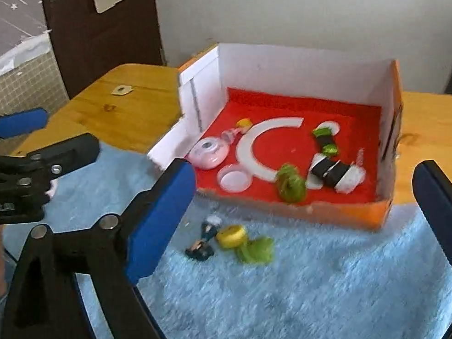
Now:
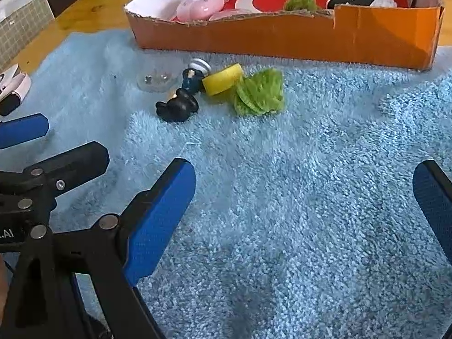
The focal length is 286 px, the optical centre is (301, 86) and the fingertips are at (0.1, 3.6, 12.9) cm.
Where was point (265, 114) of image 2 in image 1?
[261, 264]
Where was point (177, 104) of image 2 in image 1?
[199, 251]
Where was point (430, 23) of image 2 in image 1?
[381, 211]
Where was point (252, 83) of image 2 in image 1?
[252, 247]
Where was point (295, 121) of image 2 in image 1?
[281, 269]
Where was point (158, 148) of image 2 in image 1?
[188, 279]
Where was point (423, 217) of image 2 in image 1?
[355, 335]
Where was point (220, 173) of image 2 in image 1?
[232, 300]
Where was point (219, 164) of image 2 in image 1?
[230, 294]
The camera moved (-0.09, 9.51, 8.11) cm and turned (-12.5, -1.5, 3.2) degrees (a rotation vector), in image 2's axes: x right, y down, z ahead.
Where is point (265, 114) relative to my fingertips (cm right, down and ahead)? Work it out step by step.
Same point in image 1: (261, 264)
Lens distortion: too large to triangulate
Estimated depth ≈ 17.7 cm
Right of the camera = (x − centre x) × depth ÷ focal length = (265 − 301) × 17.7 ÷ 286 = -2.2 cm
Down from the camera = (y − centre y) × depth ÷ focal length = (114 − 86) × 17.7 ÷ 286 = 1.7 cm
Offset = (right, down, depth) − fingertips = (-2.2, 1.7, 17.7) − (0.1, 3.6, 12.9) = (-2.3, -1.9, 4.8) cm
Between the fingers? no
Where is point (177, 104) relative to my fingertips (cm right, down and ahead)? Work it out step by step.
Same point in image 1: (199, 251)
Lens distortion: too large to triangulate
Estimated depth ≈ 16.8 cm
Right of the camera ≈ -7.8 cm
Down from the camera ≈ 1.1 cm
Offset = (right, down, depth) − fingertips = (-7.8, 1.1, 16.8) − (0.1, 3.6, 12.9) = (-7.9, -2.5, 3.9) cm
Between the fingers? no
